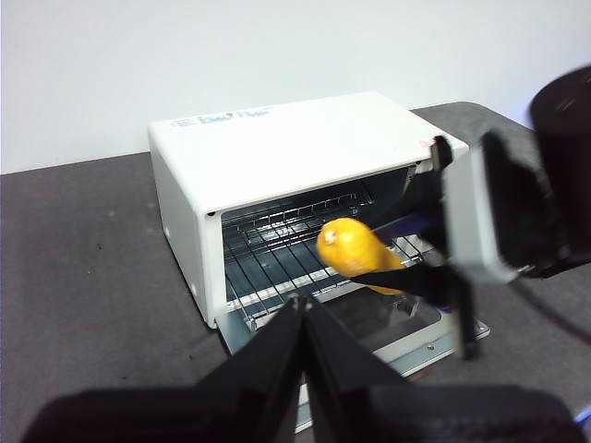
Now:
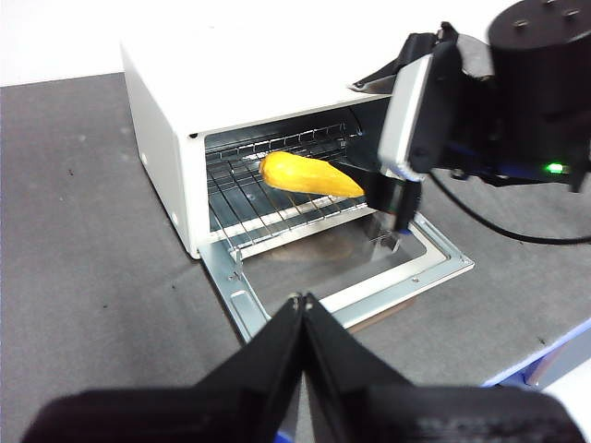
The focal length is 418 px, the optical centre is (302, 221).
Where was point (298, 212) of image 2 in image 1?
[311, 280]
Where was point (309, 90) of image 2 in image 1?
[318, 168]
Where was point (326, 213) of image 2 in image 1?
[339, 280]
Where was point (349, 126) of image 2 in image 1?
[360, 196]
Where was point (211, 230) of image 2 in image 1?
[228, 299]
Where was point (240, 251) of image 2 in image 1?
[255, 320]
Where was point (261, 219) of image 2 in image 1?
[276, 287]
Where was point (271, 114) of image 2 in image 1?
[283, 192]
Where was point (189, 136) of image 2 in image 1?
[208, 214]
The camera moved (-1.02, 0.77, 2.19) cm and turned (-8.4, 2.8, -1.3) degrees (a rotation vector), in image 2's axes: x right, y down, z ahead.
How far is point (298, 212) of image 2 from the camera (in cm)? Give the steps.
Match in image 1: (311, 280)
Lens distortion: small
Without the rotation = (311, 280) rotated by (8.4, -2.8, 1.3) degrees = (290, 218)
Parallax in x = 290 - 298 = -8 px, too small to triangulate
Estimated depth ≈ 53.3 cm
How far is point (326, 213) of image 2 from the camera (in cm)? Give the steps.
Match in image 1: (339, 280)
Lens distortion: small
Without the rotation = (339, 280) rotated by (8.4, -2.8, 1.3) degrees = (318, 219)
Parallax in x = 318 - 326 = -8 px, too small to triangulate
Estimated depth ≈ 56.1 cm
